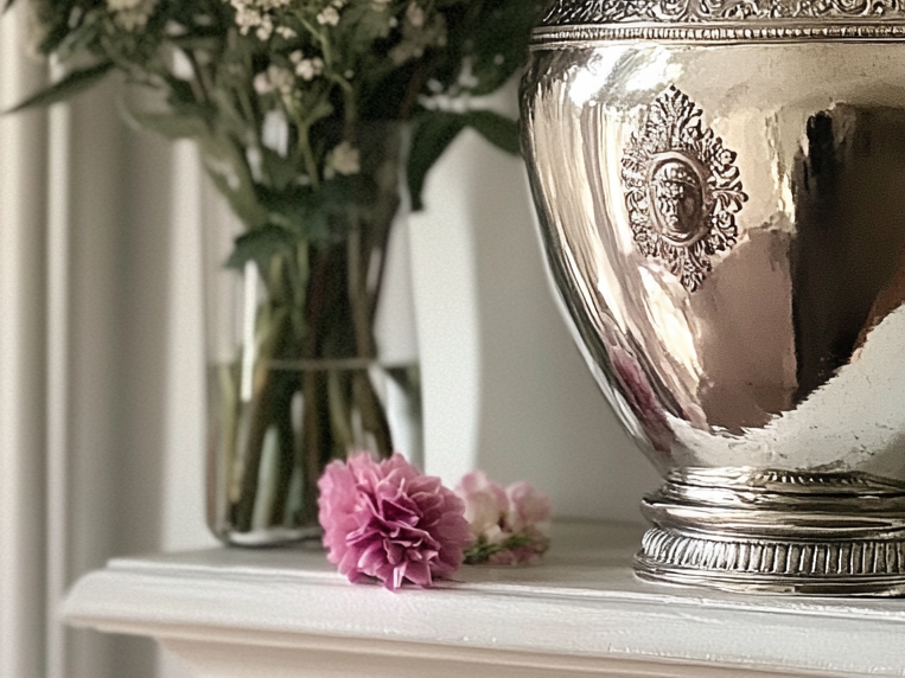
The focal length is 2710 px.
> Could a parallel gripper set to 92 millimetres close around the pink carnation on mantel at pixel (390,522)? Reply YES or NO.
YES
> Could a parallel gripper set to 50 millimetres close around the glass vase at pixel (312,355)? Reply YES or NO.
NO
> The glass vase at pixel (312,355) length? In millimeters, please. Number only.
195
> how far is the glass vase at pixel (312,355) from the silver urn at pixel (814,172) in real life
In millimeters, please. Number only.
314
